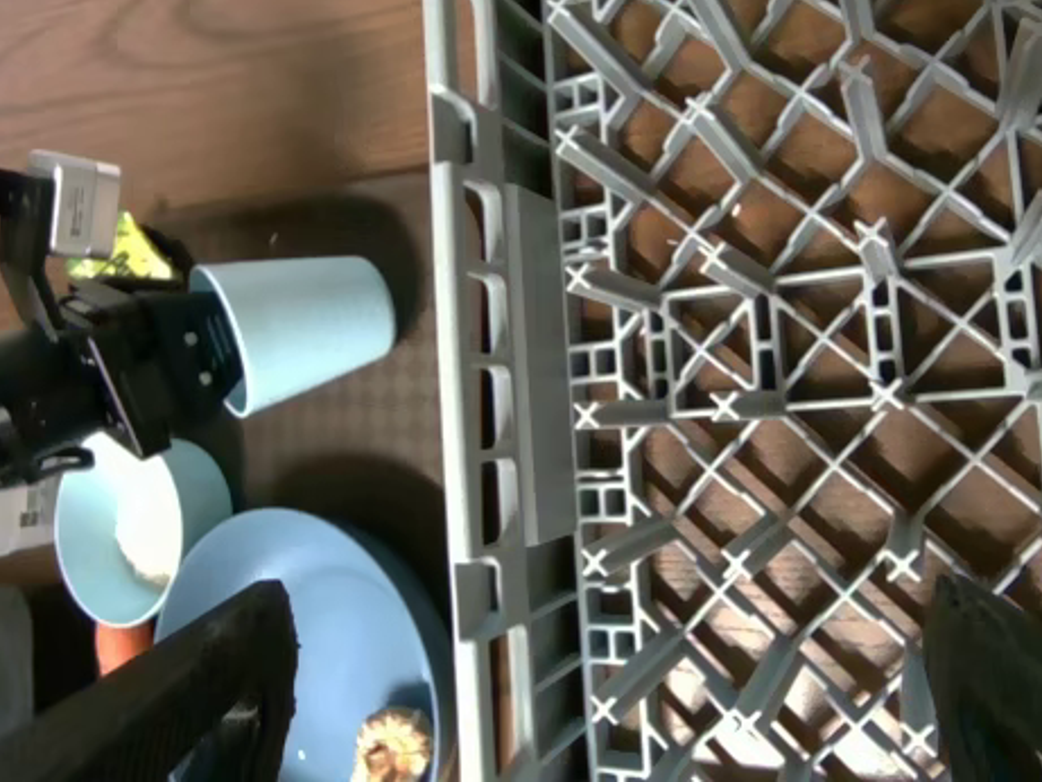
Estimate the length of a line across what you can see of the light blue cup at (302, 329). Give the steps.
Physical size ≈ 6.4 cm
Endpoints: (281, 261), (319, 384)
Apparent size = √((319 − 281)² + (384 − 261)²) = 129 px
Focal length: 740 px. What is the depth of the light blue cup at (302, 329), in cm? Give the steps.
Depth = focal length × physical size ÷ apparent size = 740 × 6.4 ÷ 129 = 36.7 cm
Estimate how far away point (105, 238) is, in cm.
31.8
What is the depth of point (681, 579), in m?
0.34
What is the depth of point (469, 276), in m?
0.30
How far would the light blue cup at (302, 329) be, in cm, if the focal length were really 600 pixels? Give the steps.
Depth = focal length × physical size ÷ apparent size = 600 × 6.4 ÷ 129 = 29.8 cm
